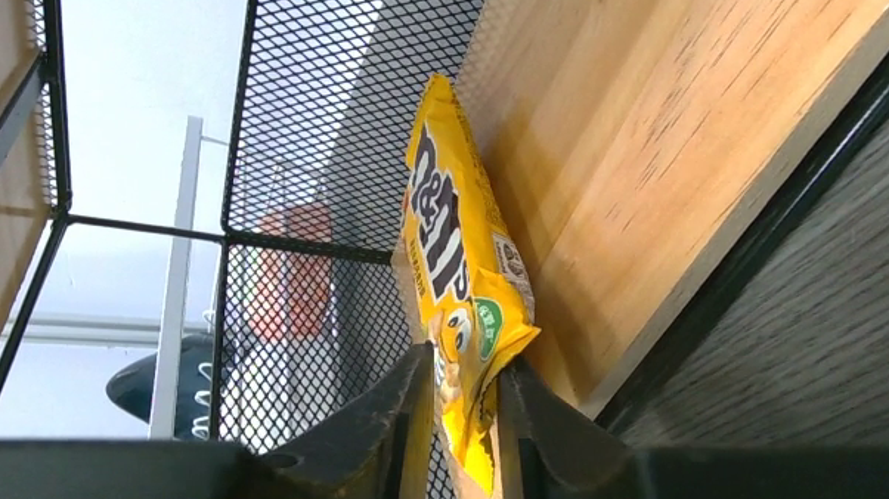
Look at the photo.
<question>How far are the fingers' ends from the yellow candy bag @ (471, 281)? Report lengths in millimeters. Digits only.</question>
<answer>23</answer>
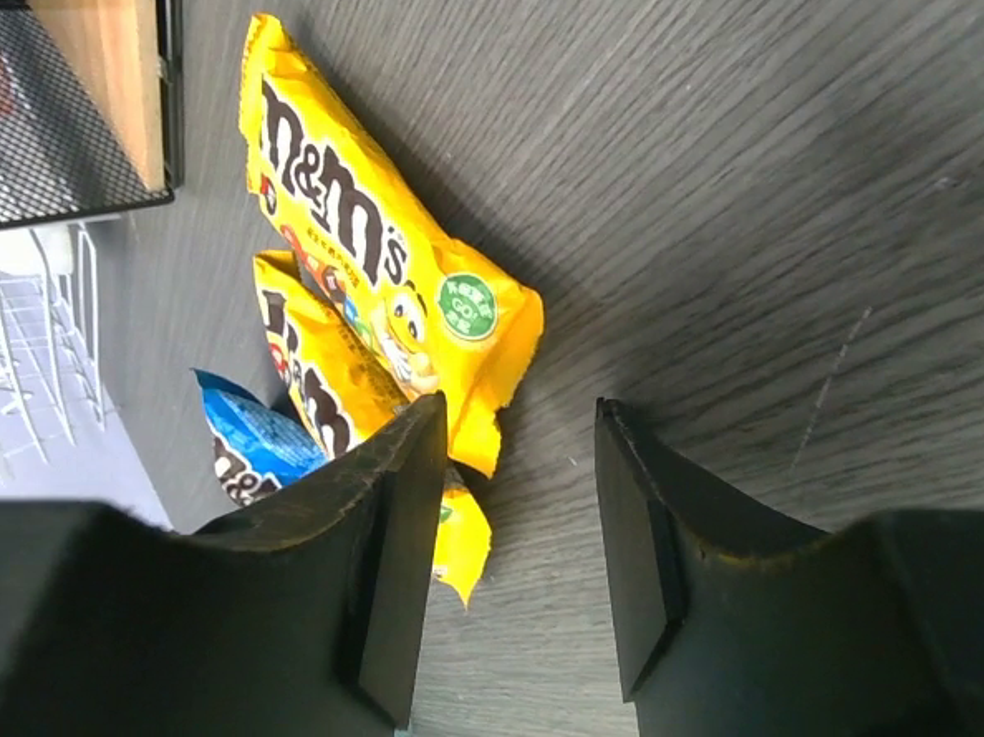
<question>How far are the fingers' ends from the blue candy bag @ (264, 451)? Report lengths in millimeters. Digits only.</question>
<answer>165</answer>
